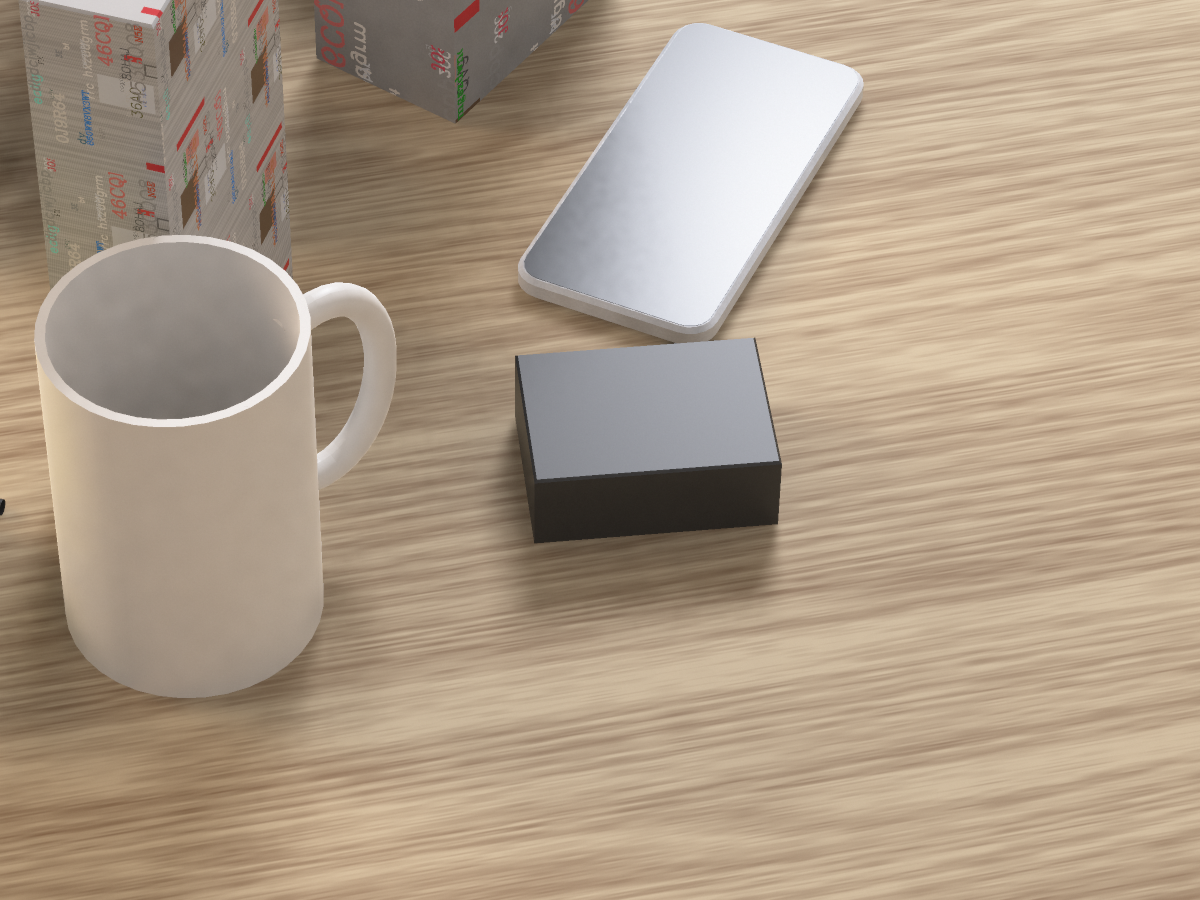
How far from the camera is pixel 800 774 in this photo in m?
1.213

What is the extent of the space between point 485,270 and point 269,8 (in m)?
0.143

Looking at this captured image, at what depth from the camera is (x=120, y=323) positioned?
1216 millimetres

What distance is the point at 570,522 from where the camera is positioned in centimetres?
126.9

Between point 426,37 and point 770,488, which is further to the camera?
point 426,37

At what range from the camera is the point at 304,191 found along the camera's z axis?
1.384 m

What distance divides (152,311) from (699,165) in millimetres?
239

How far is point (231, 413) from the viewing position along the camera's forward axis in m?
1.152

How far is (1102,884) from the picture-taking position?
3.893 ft

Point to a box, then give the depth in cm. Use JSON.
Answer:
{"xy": [646, 440], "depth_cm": 126.7}

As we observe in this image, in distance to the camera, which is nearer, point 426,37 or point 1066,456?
point 1066,456

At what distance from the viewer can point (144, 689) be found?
4.036ft

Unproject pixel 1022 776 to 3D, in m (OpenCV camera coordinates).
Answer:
(0.123, 0.095, 1.214)

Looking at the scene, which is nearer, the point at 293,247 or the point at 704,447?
the point at 704,447

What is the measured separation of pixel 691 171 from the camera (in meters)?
1.382

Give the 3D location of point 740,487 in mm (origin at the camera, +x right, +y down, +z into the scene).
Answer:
(43, 11, 1267)

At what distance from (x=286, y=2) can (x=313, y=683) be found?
31.3cm

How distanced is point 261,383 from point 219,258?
0.154ft
